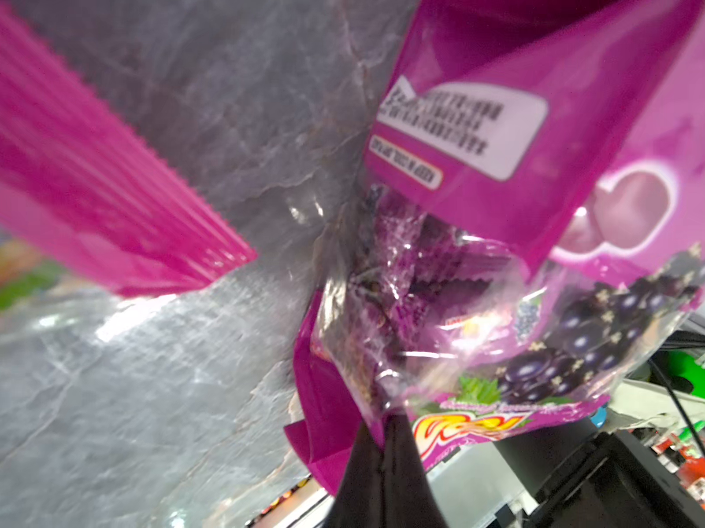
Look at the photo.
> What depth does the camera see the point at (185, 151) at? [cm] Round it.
8 centimeters.
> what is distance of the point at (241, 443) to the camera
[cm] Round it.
15 centimeters.
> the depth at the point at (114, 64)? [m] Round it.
0.07 meters.
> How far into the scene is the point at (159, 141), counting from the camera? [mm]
76 millimeters.
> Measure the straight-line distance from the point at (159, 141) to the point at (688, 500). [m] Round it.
0.24 meters.
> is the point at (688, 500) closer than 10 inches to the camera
Yes.
